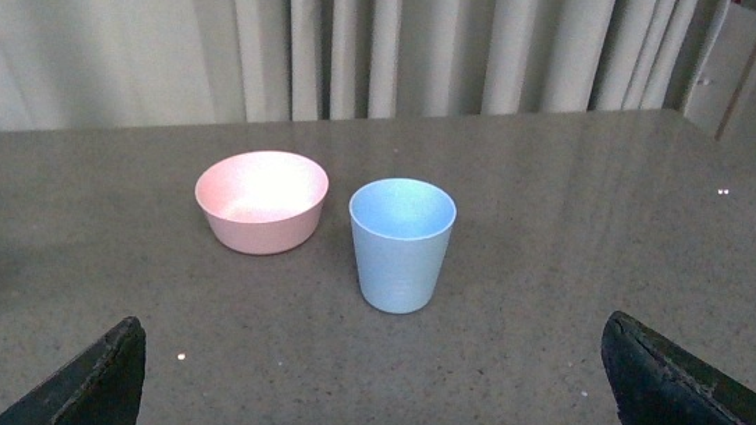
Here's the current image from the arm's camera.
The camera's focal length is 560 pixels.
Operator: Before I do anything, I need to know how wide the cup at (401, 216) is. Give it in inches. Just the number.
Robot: 2.6
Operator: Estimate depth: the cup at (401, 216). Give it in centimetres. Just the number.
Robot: 44.7
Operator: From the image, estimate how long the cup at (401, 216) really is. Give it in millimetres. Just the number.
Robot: 104
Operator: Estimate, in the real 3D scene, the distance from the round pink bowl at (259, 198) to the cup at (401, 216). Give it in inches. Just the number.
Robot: 6.7
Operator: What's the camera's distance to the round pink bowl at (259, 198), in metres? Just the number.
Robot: 0.560
